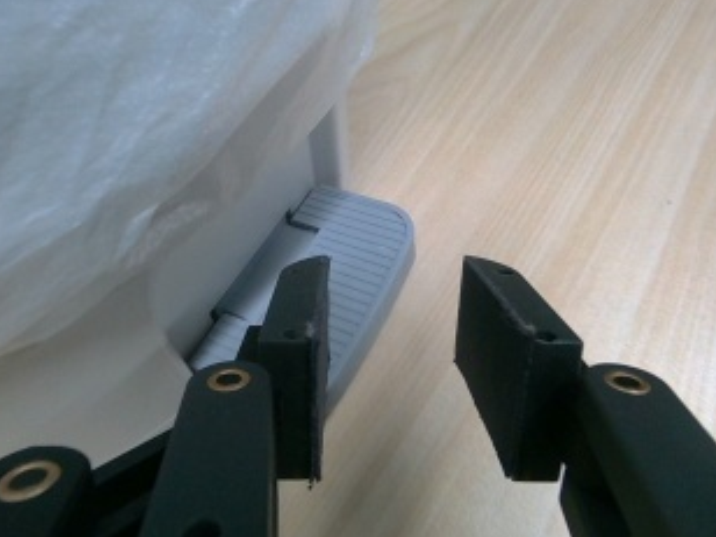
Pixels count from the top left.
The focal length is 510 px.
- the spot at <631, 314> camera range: 0.158 meters
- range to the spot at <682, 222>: 0.178 meters
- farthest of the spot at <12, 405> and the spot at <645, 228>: The spot at <645, 228>
